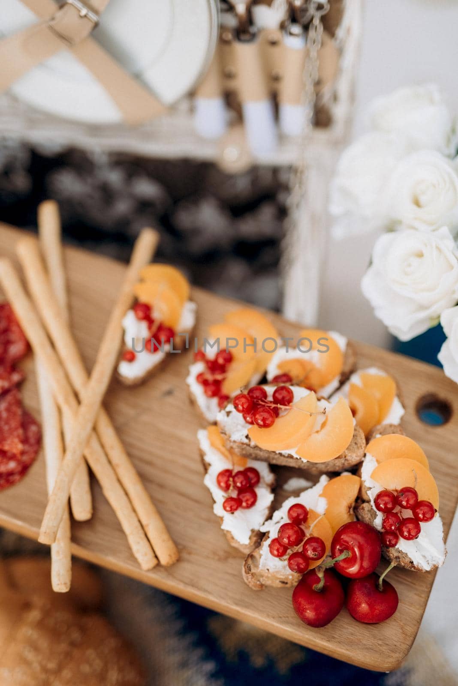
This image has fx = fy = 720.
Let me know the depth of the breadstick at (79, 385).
I'd estimate 39.9 centimetres.
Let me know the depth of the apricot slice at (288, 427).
I'd estimate 33.2 centimetres.
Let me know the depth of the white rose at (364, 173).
I'd estimate 37.1 centimetres.
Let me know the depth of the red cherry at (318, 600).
I'd estimate 32.3 centimetres.
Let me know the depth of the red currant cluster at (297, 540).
I'd estimate 32.5 centimetres.
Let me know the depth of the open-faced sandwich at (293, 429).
I'd estimate 33.0 centimetres.
